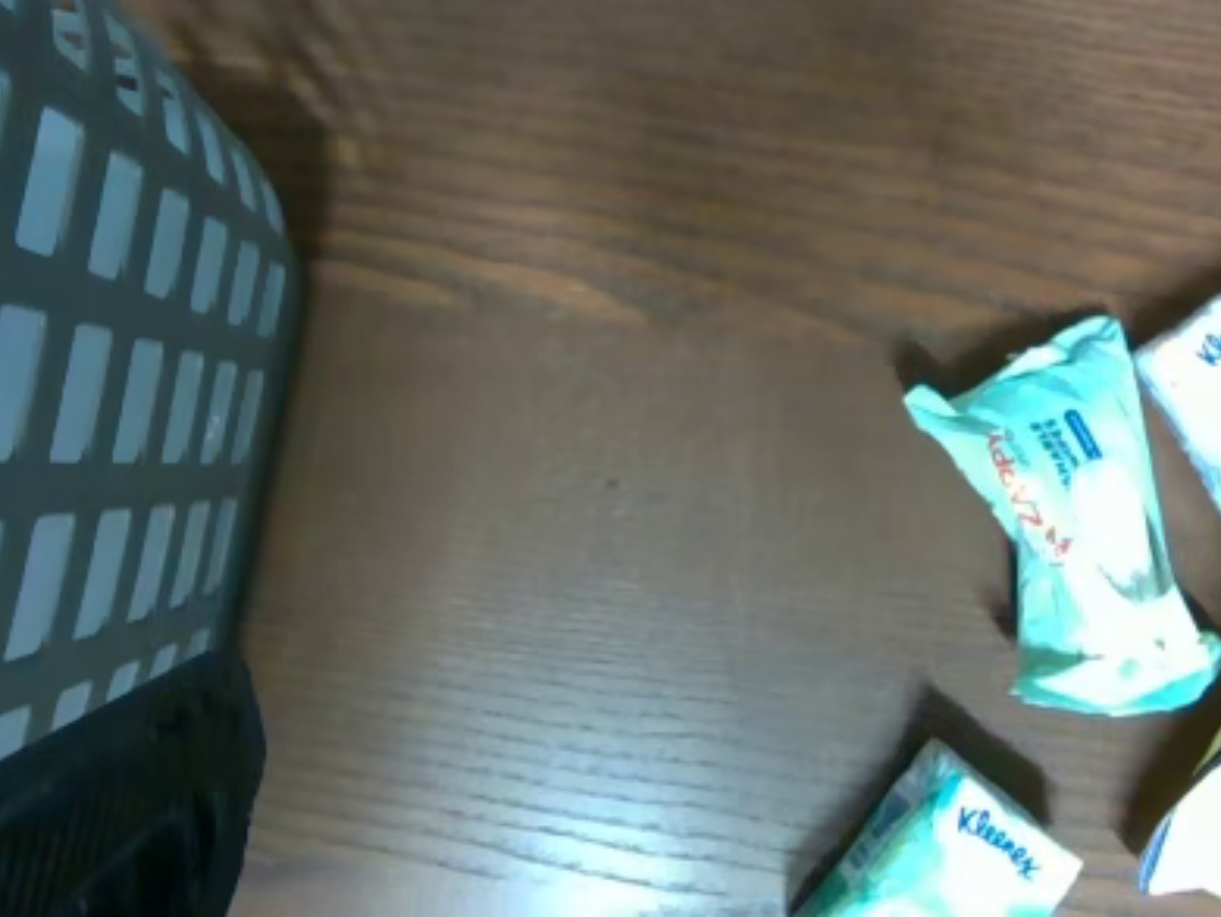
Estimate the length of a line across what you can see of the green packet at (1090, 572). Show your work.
Real size ~ 11.2 cm
Opposite edges: (1011, 361), (1143, 713)
Size in the image = sqrt((1143 - 1011)**2 + (713 - 361)**2) = 376 px
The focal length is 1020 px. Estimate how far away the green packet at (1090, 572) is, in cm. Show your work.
Distance = focal length * real size / size in the image = 1020 * 11.2 / 376 = 30.4 cm
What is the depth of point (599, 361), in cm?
34.1
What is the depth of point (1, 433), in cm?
17.0
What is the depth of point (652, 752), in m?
0.326
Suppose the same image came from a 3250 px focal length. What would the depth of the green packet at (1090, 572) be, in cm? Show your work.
Distance = focal length * real size / size in the image = 3250 * 11.2 / 376 = 96.8 cm
